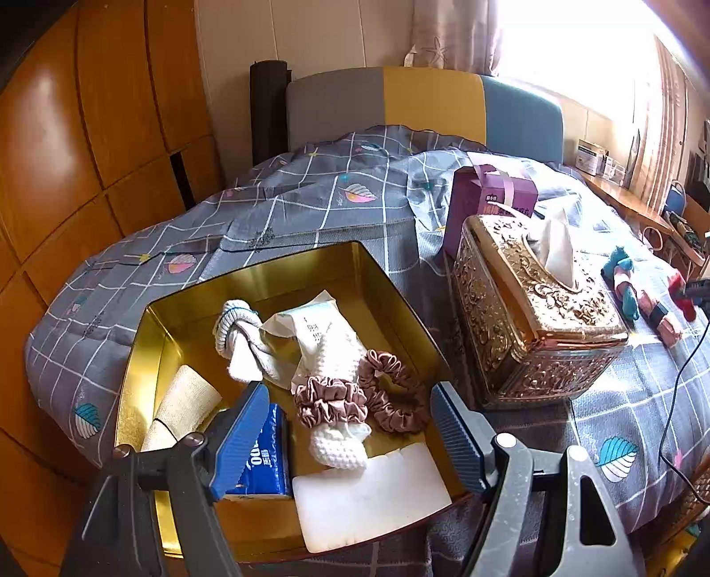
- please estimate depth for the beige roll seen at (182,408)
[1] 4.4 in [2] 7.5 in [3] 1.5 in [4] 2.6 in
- [2]
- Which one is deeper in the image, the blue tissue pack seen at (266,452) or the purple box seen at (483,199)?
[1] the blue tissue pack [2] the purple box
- [2]
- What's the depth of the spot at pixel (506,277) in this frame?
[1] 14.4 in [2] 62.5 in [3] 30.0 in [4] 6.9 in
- [4]
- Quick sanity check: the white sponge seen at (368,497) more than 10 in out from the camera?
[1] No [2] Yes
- [1]
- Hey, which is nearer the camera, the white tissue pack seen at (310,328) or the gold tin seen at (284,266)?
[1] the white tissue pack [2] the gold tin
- [1]
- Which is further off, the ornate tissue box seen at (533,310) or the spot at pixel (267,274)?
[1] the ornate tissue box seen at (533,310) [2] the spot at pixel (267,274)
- [2]
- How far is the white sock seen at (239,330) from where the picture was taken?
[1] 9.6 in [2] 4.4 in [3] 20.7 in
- [1]
